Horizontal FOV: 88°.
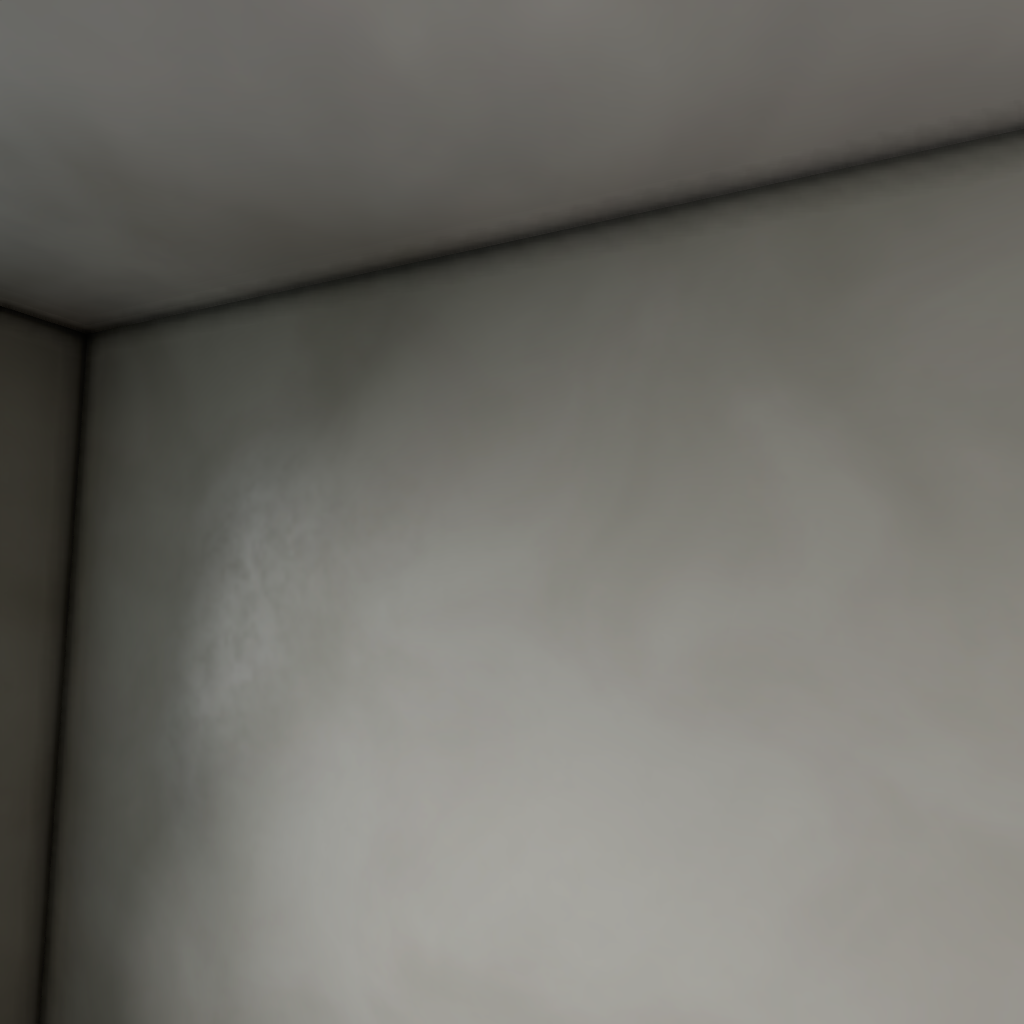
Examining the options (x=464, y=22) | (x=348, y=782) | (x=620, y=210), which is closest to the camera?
(x=464, y=22)

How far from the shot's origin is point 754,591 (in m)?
0.565

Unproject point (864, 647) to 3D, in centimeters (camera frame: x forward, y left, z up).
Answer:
(52.3, -35.0, -13.4)

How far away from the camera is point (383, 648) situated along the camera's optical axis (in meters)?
0.747

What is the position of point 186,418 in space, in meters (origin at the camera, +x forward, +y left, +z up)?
(0.943, 0.582, 0.167)

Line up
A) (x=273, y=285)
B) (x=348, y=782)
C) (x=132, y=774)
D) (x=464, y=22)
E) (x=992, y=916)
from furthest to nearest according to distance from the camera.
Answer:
(x=132, y=774), (x=273, y=285), (x=348, y=782), (x=992, y=916), (x=464, y=22)

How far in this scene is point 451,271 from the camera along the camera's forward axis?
74.0 cm

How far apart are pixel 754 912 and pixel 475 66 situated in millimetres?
848

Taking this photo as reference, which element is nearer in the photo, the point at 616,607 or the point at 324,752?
the point at 616,607

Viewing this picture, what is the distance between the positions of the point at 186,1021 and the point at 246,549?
77.1 centimetres

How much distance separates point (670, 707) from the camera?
591 millimetres

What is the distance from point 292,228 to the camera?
0.689 metres

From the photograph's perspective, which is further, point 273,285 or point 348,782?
point 273,285

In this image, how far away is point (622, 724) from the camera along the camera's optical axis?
2.004 ft

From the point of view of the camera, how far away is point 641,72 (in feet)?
1.469

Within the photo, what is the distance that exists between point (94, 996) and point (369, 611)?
0.929m

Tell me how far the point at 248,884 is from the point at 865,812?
2.835 feet

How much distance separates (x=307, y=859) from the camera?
2.553ft

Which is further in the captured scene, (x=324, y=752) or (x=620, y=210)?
(x=324, y=752)

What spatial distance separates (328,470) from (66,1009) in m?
1.140

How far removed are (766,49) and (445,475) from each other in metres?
0.531

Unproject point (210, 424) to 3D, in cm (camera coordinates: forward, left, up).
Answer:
(91.7, 52.5, 15.2)

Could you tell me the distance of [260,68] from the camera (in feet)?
1.487
